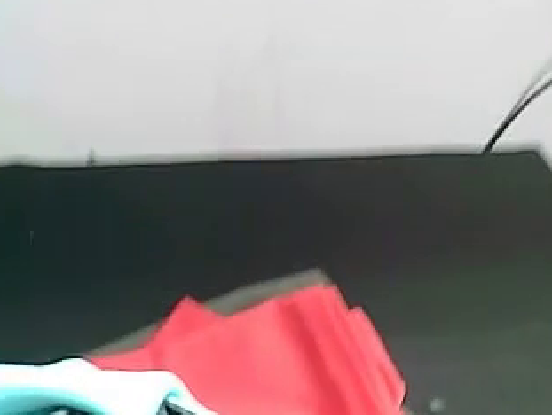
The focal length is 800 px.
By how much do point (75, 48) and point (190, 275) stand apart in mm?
155

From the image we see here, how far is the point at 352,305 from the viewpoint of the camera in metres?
0.52

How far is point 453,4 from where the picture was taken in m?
0.56

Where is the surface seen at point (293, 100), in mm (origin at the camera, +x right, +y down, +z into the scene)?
(12, -74, 574)

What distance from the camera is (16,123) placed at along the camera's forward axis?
509mm

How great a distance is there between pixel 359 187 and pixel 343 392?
21.9 centimetres

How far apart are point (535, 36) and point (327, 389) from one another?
1.056 feet

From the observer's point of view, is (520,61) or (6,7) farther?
(520,61)

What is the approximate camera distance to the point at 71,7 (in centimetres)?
46.2

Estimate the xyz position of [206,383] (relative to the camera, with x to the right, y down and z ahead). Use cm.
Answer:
(-3.5, 9.1, 40.9)

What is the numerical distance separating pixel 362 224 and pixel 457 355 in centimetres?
11.4

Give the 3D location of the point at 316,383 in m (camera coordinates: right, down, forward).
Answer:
(0.021, 0.092, 0.419)

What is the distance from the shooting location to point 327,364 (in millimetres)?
422

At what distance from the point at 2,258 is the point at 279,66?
0.723 feet

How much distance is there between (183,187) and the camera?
1.819 feet

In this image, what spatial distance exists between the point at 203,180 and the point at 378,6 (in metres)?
0.16

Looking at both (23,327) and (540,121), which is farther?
(540,121)

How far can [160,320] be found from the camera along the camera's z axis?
1.536 feet

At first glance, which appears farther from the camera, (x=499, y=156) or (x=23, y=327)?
(x=499, y=156)

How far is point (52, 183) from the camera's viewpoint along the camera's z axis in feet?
1.72

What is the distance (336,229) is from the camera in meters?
0.56
